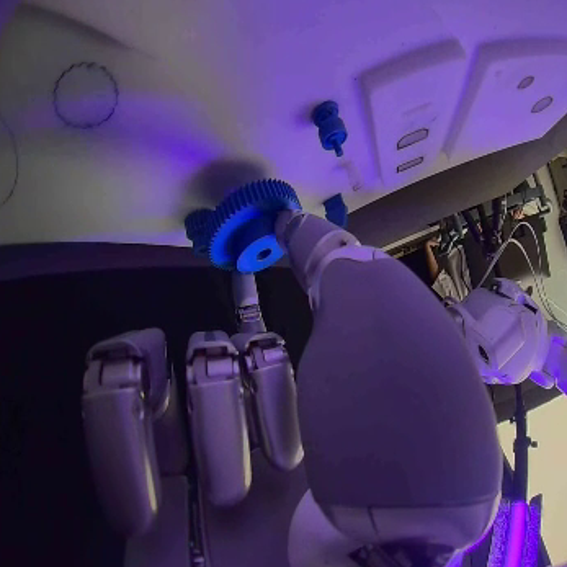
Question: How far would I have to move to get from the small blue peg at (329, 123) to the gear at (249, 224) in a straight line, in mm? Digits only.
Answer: 60

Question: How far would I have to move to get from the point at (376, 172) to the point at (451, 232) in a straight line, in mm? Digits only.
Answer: 1304

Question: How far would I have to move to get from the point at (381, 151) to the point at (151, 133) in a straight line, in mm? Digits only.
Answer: 135

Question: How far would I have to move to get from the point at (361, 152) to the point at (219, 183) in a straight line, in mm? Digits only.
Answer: 100

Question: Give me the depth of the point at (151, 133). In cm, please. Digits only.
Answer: 7.9

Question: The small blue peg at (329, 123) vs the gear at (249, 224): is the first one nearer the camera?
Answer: yes

